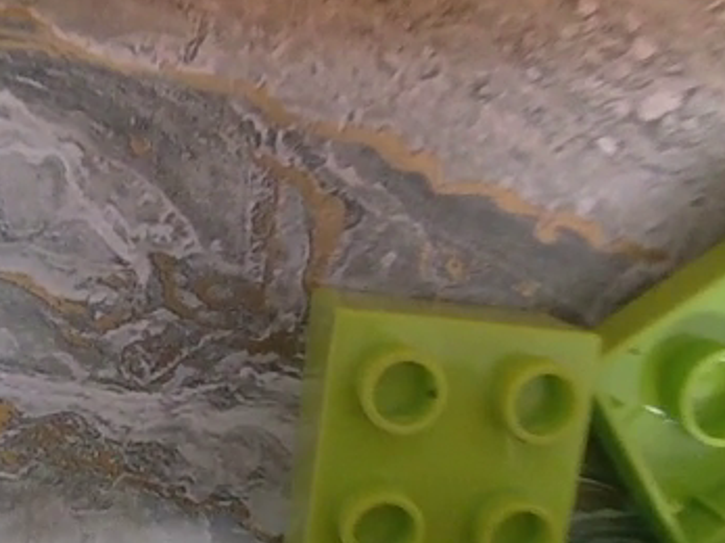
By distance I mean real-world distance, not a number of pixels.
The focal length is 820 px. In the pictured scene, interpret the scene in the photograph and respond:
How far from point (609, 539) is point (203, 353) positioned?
0.214 ft

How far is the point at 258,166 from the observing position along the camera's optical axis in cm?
10.5

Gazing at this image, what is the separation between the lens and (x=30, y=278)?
0.330ft

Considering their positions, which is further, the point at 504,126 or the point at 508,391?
the point at 504,126

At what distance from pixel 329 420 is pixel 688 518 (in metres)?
0.054

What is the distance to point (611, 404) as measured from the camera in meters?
0.105

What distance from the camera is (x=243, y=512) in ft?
0.357

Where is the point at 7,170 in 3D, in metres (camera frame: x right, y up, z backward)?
(-0.043, 0.012, -0.099)

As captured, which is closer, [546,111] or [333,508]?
[333,508]

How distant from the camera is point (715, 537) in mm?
106

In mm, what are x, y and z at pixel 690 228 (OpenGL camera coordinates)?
(46, 6, -117)

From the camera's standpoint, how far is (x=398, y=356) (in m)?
0.086

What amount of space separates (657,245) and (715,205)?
1.0 cm

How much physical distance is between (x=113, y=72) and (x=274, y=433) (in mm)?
50

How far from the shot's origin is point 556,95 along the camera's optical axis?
0.111m

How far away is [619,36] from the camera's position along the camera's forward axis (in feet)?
0.367

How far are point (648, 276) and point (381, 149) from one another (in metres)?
0.042

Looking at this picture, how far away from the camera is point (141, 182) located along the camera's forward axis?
102 millimetres

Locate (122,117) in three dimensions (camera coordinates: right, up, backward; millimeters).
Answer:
(-29, 19, -101)
